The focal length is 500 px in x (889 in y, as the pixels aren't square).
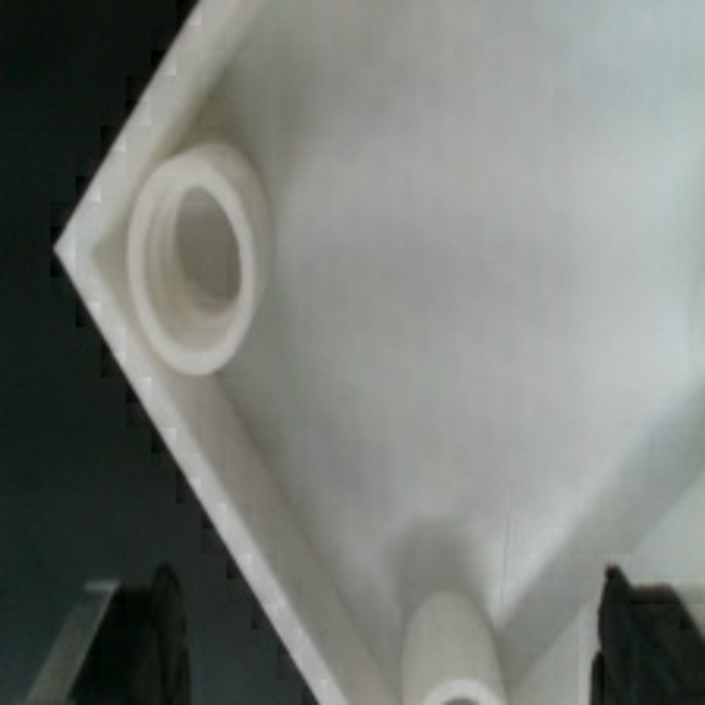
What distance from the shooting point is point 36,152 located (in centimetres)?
15.4

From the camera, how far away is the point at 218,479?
14.5 cm

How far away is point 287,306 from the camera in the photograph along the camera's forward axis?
0.522ft

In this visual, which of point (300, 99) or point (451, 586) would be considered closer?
point (300, 99)

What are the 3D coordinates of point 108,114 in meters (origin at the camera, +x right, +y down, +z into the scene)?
(-0.075, -0.040, 0.151)

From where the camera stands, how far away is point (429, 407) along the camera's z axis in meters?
0.16

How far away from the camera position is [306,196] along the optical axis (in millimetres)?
153

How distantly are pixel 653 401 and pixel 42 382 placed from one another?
200mm

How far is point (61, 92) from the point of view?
150 millimetres

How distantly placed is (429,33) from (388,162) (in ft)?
0.08

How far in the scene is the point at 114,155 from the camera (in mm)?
129

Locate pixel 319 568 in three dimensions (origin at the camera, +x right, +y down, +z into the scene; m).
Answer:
(-0.013, 0.044, 0.174)

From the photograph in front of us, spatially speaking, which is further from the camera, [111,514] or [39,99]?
[111,514]

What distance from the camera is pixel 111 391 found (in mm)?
166

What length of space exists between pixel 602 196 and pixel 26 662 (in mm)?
220

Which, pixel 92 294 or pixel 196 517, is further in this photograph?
pixel 196 517

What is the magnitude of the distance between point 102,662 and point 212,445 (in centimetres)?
8.2

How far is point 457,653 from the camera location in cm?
16.0

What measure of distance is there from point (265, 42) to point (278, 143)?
0.02 m

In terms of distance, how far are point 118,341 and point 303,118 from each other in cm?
6.3

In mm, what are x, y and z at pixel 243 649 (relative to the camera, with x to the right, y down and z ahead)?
(-41, 62, 182)
